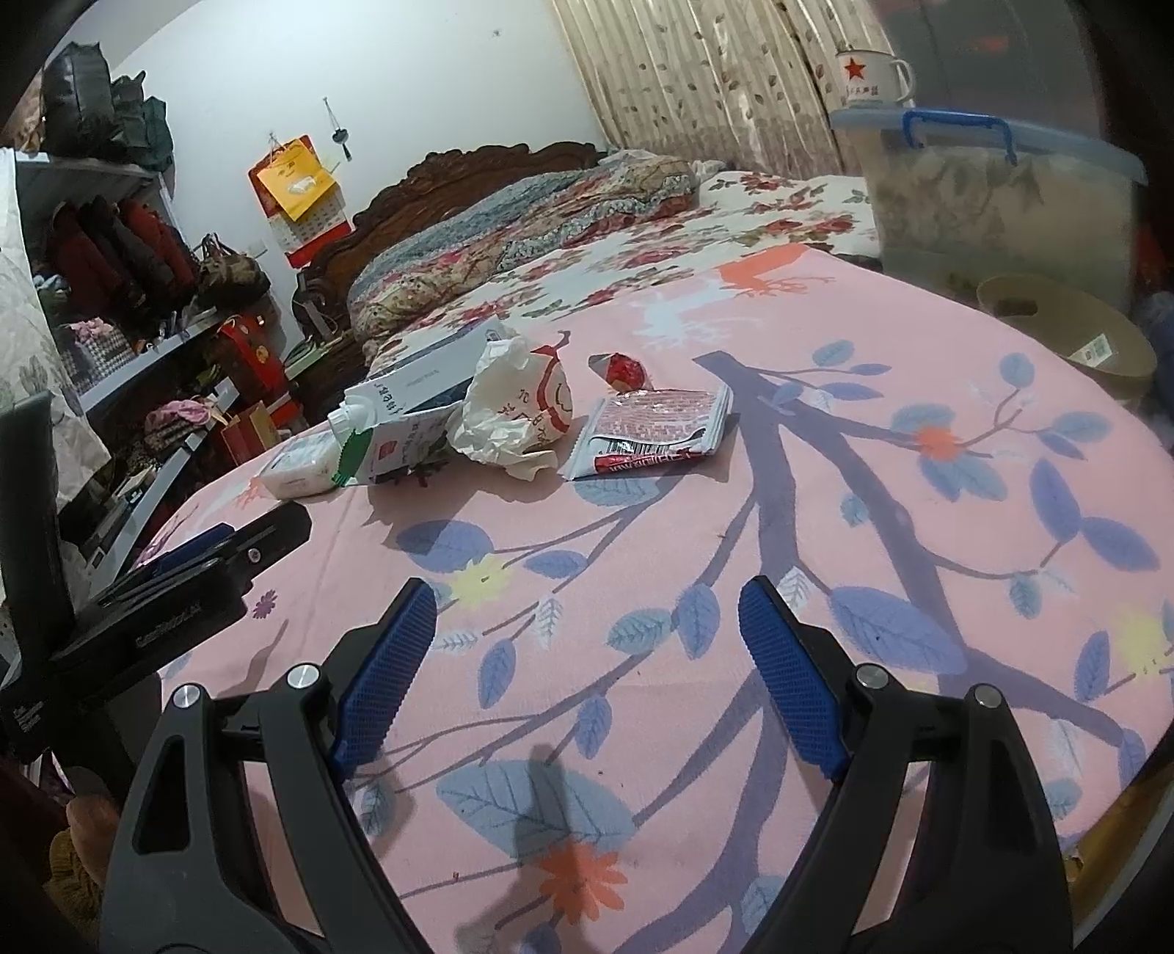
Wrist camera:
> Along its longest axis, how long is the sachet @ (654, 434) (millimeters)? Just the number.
86
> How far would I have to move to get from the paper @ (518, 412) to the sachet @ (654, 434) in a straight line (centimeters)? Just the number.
7.8
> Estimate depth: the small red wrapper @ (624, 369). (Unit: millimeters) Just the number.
269
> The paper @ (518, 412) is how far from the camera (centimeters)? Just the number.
25.4
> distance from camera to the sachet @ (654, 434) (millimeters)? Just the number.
237
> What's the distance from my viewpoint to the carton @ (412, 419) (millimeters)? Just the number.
246
